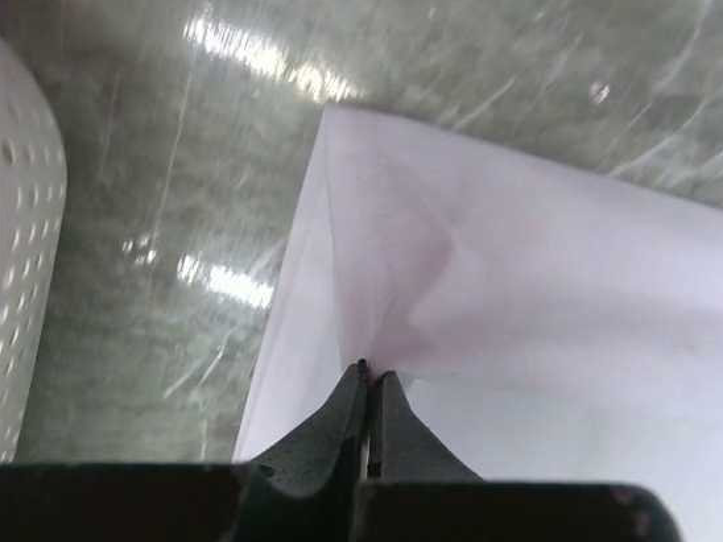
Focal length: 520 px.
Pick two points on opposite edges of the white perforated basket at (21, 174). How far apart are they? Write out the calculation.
True size ≈ 12.9 cm
Opposite edges: (21, 63), (21, 426)
Size in the image = 426 - 63 = 363 px
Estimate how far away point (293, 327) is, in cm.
21.1
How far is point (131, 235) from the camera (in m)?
0.19
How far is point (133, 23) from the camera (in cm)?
17.0
